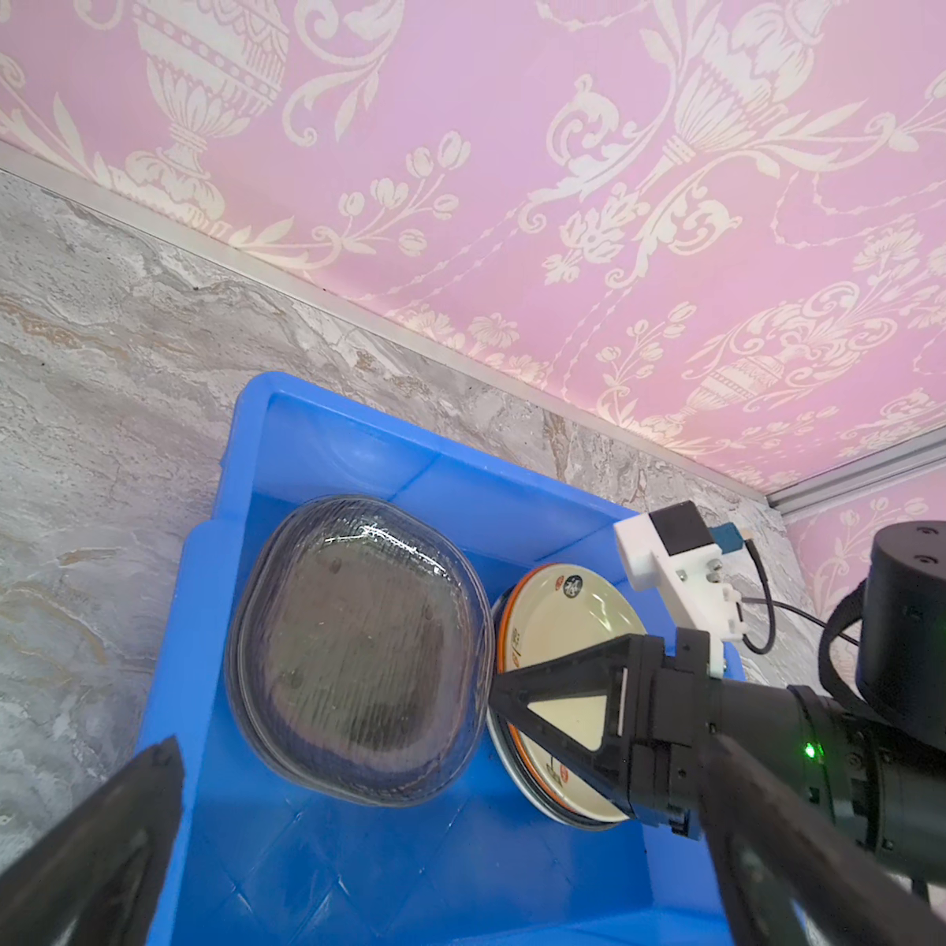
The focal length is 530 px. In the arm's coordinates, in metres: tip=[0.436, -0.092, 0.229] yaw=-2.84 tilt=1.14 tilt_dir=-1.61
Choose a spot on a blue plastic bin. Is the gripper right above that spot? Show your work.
Blue plastic bin: at (296, 865)
Going straight down, the gripper lands at: (170, 801)
Gap right in the picture ≈ 0.062 m
Gap up in the picture ≈ -0.025 m
Picture right, in the arm's axes = (cos(yaw), sin(yaw)) = (cos(-2.84), sin(-2.84)) = (-0.955, -0.297)
Picture up, in the arm's axes = (-sin(yaw), cos(yaw)) = (0.297, -0.955)
Move = gap right × picture right + gap up × picture up = 0.062 × (-0.955, -0.297) + (-0.025) × (0.297, -0.955) = (-0.067, 0.005) m
New position = tip + move = (0.436, -0.092) + (-0.067, 0.005) = (0.369, -0.087) m
Length of the move = √((-0.067)² + 0.005²) = 0.067 m
Lined up (within 0.02 m)? 0.067 ≥ 0.02, so no
